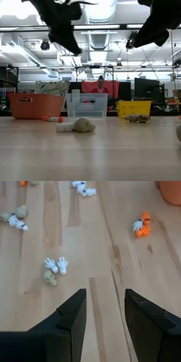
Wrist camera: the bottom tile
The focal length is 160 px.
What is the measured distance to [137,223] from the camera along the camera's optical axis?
33.7cm

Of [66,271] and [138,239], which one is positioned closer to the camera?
[66,271]

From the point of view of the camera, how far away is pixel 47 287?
298 millimetres

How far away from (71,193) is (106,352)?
36.8 cm

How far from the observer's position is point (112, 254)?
1.056 feet

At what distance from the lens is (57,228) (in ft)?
1.186

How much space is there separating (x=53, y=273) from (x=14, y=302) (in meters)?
0.084

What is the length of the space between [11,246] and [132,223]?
264 mm

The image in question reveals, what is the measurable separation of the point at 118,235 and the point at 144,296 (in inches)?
5.43

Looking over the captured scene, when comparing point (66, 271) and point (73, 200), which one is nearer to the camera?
point (66, 271)

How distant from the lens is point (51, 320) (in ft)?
0.214

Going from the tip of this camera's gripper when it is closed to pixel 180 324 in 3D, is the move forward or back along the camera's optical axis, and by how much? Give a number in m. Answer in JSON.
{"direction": "back", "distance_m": 0.047}

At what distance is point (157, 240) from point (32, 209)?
296 millimetres

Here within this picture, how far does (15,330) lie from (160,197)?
41.6 centimetres

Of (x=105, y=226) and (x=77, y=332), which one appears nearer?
(x=77, y=332)

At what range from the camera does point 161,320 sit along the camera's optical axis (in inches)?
2.58

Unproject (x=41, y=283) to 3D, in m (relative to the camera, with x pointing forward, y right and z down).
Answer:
(0.303, -0.090, 0.022)

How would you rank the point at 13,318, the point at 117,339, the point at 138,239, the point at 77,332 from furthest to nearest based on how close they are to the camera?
the point at 138,239 → the point at 13,318 → the point at 117,339 → the point at 77,332

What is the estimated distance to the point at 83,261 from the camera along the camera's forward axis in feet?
1.045

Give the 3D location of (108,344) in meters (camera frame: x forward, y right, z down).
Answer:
(0.249, 0.027, 0.111)

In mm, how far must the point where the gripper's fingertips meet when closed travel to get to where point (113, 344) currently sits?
169

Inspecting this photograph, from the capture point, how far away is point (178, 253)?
1.024 ft

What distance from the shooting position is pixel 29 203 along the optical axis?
404 mm

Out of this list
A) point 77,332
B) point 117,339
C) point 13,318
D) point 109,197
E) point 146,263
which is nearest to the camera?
point 77,332

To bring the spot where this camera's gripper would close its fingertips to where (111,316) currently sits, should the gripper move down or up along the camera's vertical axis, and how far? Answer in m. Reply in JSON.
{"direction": "down", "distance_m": 0.056}

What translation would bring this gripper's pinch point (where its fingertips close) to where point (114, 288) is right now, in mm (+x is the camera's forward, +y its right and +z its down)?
(180, 30, 13)

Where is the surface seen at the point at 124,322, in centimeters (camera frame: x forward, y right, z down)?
(26.2, 5.5, 8.2)
